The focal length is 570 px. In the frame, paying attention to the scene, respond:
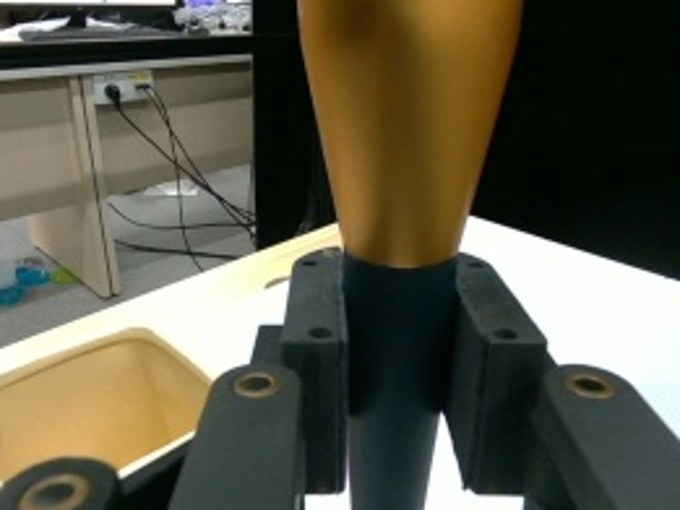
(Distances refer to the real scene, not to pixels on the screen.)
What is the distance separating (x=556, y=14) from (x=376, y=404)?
1.177 meters

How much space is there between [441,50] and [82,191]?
172.6 centimetres

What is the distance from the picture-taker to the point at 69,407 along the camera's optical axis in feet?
0.753

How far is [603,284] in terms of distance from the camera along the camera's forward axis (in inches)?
20.70

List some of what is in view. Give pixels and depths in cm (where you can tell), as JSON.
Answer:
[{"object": "cup", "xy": [82, 402], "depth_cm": 23.3}, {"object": "dark tapered handle", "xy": [394, 464]}]

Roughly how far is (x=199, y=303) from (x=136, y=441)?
25.7cm

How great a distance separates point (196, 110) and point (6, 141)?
548mm

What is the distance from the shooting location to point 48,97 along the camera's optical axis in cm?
145.1

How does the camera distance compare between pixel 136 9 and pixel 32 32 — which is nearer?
pixel 32 32

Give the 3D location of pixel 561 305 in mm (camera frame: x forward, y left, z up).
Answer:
(487, -191, -44)

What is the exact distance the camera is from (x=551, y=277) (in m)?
0.537

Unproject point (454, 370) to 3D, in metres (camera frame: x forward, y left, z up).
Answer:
(0.089, -0.018, -0.018)

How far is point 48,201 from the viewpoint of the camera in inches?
61.32

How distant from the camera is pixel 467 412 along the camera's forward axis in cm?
8.2

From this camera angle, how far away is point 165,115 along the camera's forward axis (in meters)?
1.668

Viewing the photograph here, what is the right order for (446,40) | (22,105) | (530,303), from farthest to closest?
(22,105) > (530,303) > (446,40)

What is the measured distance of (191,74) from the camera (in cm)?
171.0

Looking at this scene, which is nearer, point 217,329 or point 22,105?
point 217,329
